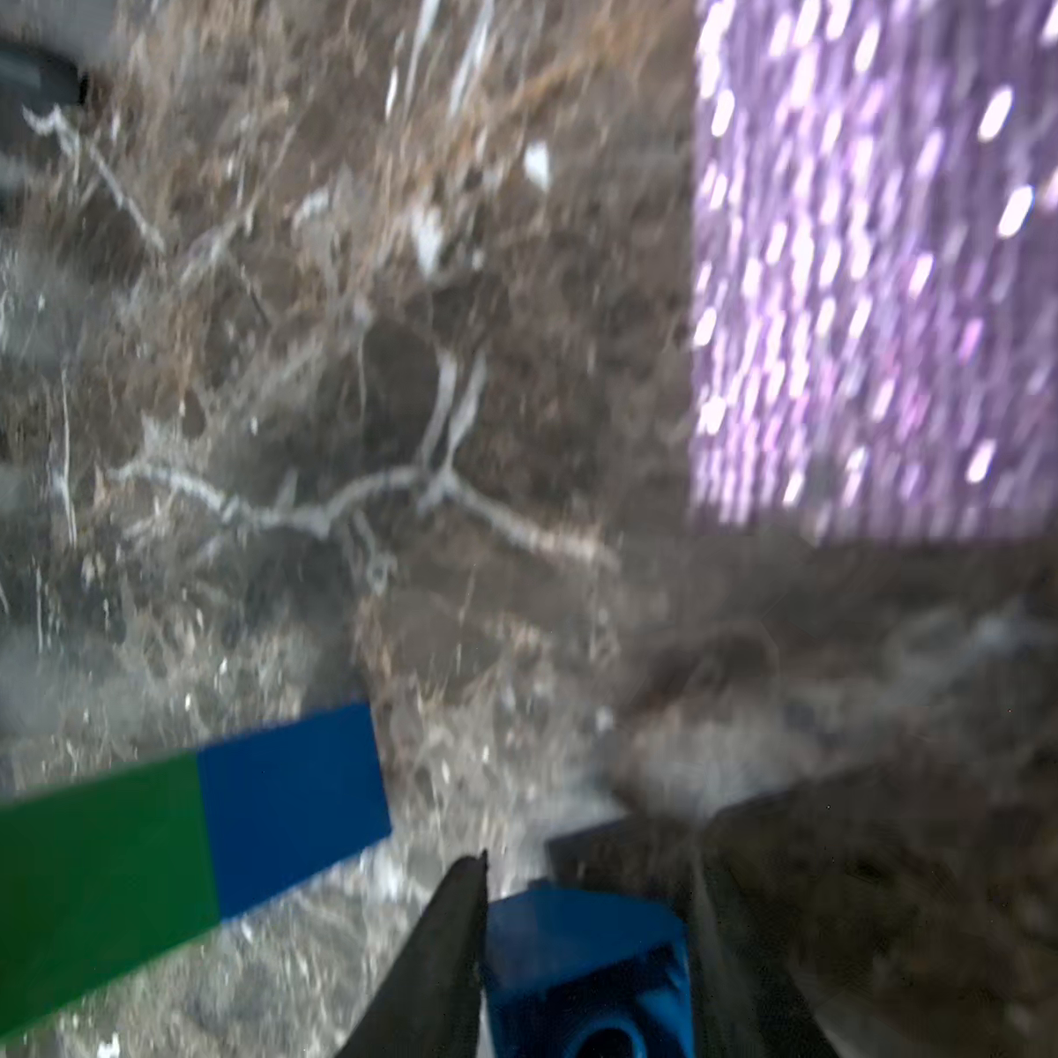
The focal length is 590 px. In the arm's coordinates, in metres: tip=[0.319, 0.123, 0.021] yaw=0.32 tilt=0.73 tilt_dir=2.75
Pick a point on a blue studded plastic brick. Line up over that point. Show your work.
Blue studded plastic brick: at (581, 960)
Where the gripper would land: (626, 849)
Gap right in the picture: about 0.005 m, ignoring height (the point only appears left of the landing spot because of the viewpoint)
Gap up in the picture: about -0.006 m
Picture right, in the arm's axes = (cos(yaw), sin(yaw)) = (cos(0.32), sin(0.32)) = (0.949, 0.315)
Picture up, in the arm's axes = (-sin(yaw), cos(yaw)) = (-0.315, 0.949)
Move = gap right * picture right + gap up * picture up = 0.005 * (0.949, 0.315) + (-0.006) * (-0.315, 0.949) = (0.007, -0.004) m
Target = tip + move = (0.319, 0.123) + (0.007, -0.004) = (0.326, 0.119) m
Length of the move = sqrt(0.007^2 + (-0.004)^2) = 0.008 m
Already lined up (within 0.02 m)? 0.008 < 0.02, so yes
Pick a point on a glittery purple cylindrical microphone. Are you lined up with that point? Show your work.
Glittery purple cylindrical microphone: at (890, 277)
Where the gripper would land: (626, 849)
Gap right in the picture: about 0.042 m
Gap up in the picture: about 0.084 m
Picture right, in the arm's axes = (cos(yaw), sin(yaw)) = (cos(0.32), sin(0.32)) = (0.949, 0.315)
Picture up, in the arm's axes = (-sin(yaw), cos(yaw)) = (-0.315, 0.949)
Move = gap right * picture right + gap up * picture up = 0.042 * (0.949, 0.315) + 0.084 * (-0.315, 0.949) = (0.013, 0.093) m
Target = tip + move = (0.319, 0.123) + (0.013, 0.093) = (0.332, 0.216) m
Length of the move = sqrt(0.013^2 + 0.093^2) = 0.094 m
Lined up (within 0.02 m)? 0.094 >= 0.02, so no
